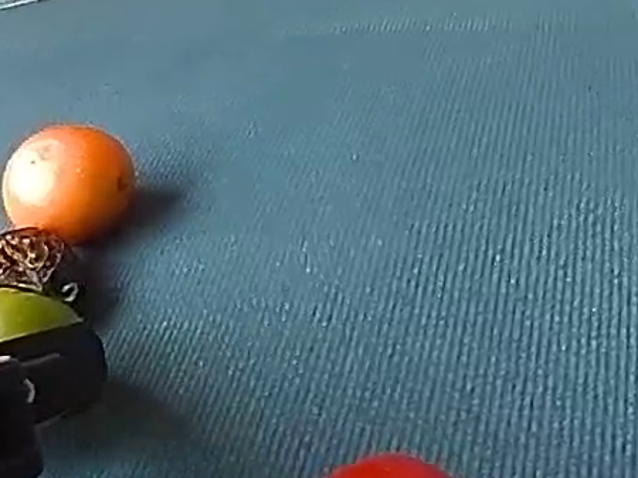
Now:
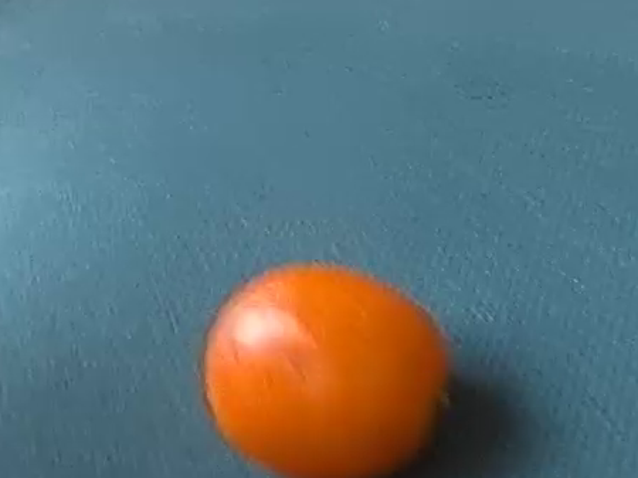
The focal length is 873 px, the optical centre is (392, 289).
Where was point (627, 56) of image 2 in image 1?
[283, 30]
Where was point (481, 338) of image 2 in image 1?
[152, 185]
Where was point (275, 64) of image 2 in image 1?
[62, 69]
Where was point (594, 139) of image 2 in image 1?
[246, 79]
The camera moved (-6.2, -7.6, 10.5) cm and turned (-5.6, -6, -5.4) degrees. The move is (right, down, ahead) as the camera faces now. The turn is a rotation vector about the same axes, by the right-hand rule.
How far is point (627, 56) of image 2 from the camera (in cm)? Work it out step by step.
In image 1: (283, 30)
Lens distortion: too large to triangulate
Estimated depth ≈ 22.7 cm
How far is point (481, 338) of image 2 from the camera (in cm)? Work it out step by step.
In image 1: (152, 185)
Lens distortion: too large to triangulate
Estimated depth ≈ 17.1 cm
